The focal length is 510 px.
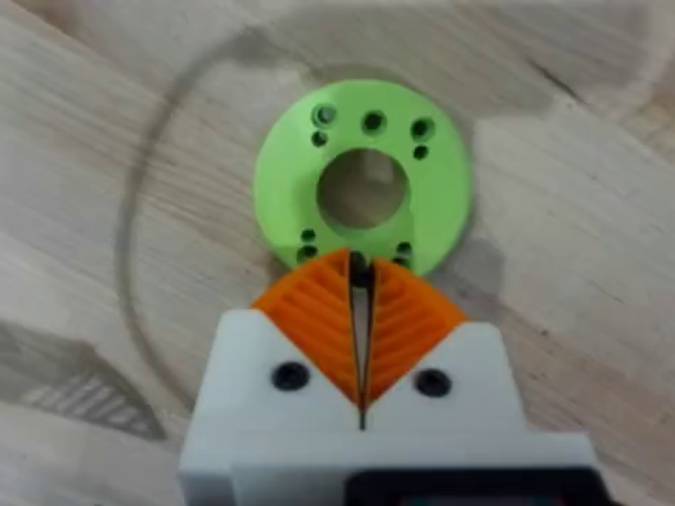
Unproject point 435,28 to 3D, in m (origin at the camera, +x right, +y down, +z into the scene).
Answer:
(0.039, -0.089, 0.203)

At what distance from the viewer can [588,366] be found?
0.829 ft

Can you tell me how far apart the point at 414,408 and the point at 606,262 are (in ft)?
0.495

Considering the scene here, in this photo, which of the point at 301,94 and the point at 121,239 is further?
the point at 121,239

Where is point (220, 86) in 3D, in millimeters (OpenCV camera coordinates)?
(-48, -68, 211)

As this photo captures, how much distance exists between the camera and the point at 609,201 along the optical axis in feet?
0.741

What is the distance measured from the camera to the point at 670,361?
0.251 metres

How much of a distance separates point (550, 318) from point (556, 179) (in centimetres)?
6.7

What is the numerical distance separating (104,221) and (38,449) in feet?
0.434

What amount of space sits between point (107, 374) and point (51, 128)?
119 mm

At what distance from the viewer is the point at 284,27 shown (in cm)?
20.3

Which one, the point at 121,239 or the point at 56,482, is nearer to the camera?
the point at 121,239

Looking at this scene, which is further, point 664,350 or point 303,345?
point 664,350

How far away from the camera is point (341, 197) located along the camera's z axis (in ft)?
0.734

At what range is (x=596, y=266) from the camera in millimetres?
236

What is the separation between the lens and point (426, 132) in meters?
0.202

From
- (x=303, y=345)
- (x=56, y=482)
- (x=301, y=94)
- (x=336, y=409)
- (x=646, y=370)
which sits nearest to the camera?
(x=336, y=409)

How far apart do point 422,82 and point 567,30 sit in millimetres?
61

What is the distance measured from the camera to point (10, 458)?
0.272 metres

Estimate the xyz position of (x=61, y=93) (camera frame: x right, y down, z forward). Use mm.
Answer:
(-113, -66, 212)

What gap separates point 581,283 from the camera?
0.783 feet

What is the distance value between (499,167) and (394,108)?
58mm

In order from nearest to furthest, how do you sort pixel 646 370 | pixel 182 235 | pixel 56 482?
pixel 182 235 → pixel 646 370 → pixel 56 482
